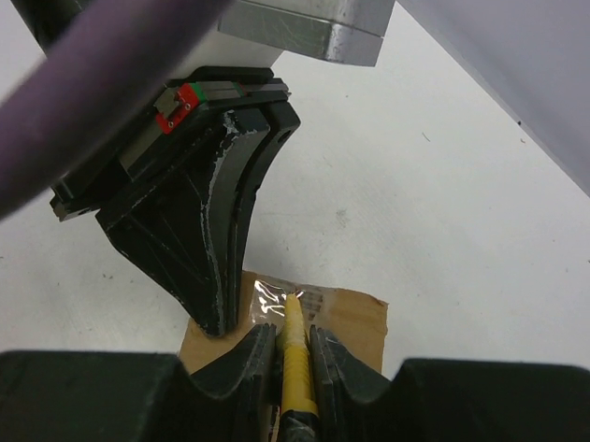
how much farther the spot at pixel (548, 92) is than the spot at pixel (176, 273) ... 23.6 centimeters
viewer distance to the spot at pixel (195, 232) ... 16.0 centimeters
measured distance the spot at pixel (195, 232) to the spot at pixel (320, 301) ... 8.2 centimeters
measured distance the spot at pixel (583, 108) to the spot at pixel (470, 253) ... 20.7 centimeters
more remote of the spot at pixel (320, 301) and the spot at pixel (309, 250) ... the spot at pixel (309, 250)
